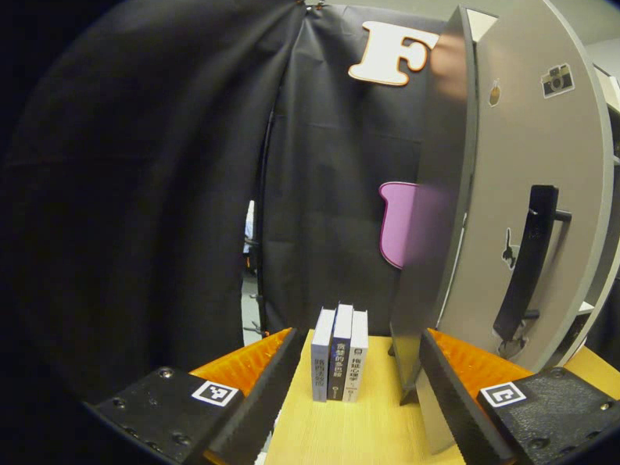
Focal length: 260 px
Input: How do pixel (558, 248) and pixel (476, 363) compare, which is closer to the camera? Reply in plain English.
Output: Pixel (476, 363), by the look of it.
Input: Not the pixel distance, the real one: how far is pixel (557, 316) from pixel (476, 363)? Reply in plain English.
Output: Close to 12.8cm.
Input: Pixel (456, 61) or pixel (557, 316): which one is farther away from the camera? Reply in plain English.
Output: Pixel (456, 61), I'd say.
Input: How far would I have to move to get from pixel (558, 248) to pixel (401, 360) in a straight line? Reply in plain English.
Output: 50.0cm or so.
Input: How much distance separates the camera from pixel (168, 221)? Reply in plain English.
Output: The depth is 50.1cm.
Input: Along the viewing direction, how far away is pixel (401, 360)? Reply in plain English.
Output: Approximately 50.0cm.
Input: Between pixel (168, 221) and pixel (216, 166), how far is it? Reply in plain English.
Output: Around 18.3cm.
